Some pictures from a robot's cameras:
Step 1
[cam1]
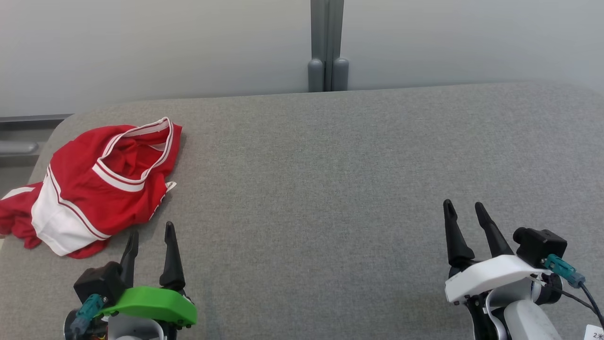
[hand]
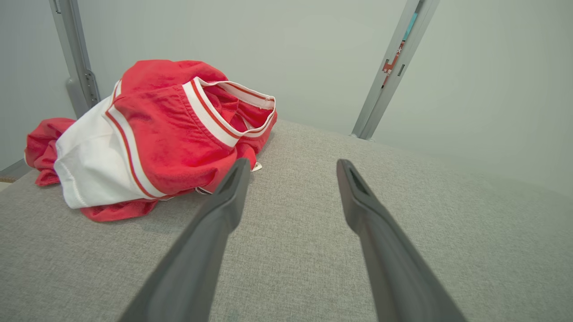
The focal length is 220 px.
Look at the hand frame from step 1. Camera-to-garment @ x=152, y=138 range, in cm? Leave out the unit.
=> 18.0
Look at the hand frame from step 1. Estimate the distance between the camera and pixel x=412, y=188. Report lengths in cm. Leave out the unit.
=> 33.9
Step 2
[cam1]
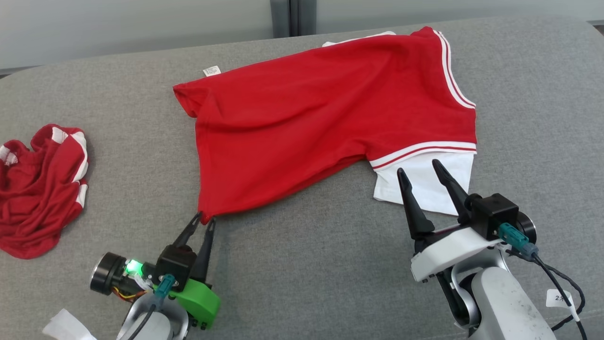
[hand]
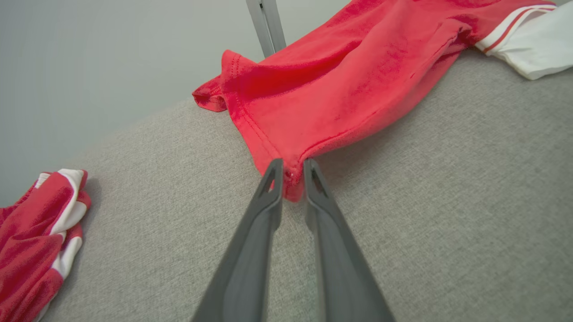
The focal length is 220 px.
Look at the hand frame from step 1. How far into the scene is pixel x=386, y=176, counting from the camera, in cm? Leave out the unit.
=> 35.2
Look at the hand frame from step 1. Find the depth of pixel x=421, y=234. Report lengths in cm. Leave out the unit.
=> 26.4
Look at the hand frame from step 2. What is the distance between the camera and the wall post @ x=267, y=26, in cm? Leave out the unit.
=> 60.7
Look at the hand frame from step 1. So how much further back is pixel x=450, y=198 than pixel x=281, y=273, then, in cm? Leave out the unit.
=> 14.1
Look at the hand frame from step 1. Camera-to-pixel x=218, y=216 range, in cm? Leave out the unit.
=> 7.4
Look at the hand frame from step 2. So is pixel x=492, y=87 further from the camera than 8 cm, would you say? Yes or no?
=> Yes.
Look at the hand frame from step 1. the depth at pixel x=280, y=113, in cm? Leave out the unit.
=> 76.4
